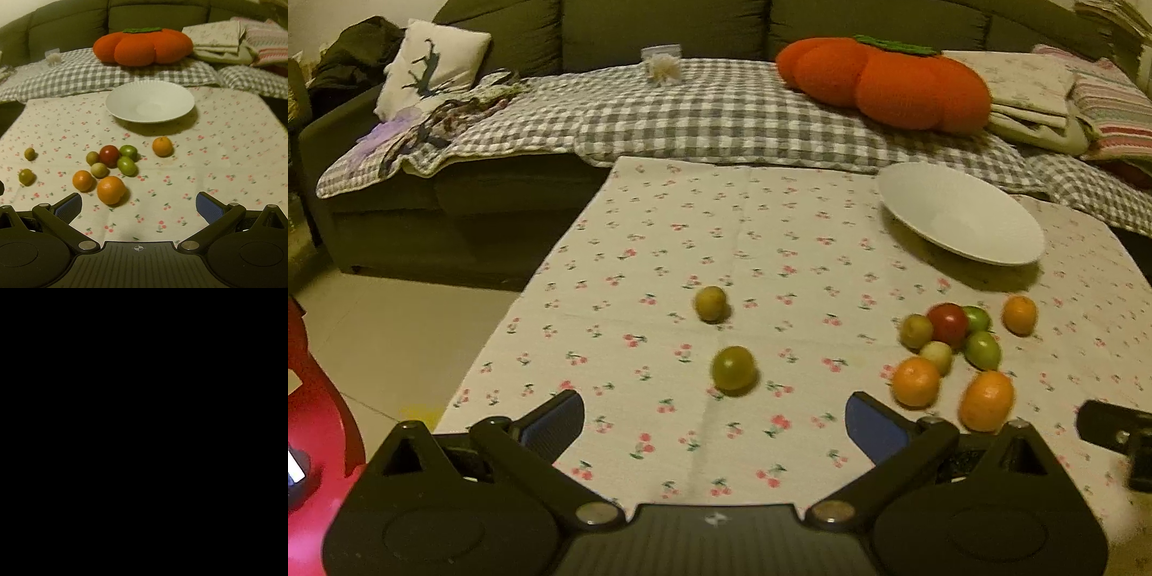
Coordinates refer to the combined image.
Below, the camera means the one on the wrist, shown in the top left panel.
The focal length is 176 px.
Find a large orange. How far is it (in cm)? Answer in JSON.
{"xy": [111, 189], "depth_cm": 23.8}
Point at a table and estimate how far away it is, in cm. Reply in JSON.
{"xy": [233, 158], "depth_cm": 29.9}
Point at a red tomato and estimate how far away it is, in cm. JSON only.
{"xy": [109, 155], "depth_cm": 29.4}
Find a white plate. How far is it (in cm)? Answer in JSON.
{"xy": [150, 101], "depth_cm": 45.4}
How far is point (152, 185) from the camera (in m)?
0.27
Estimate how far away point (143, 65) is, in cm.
50.5
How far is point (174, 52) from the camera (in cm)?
47.6
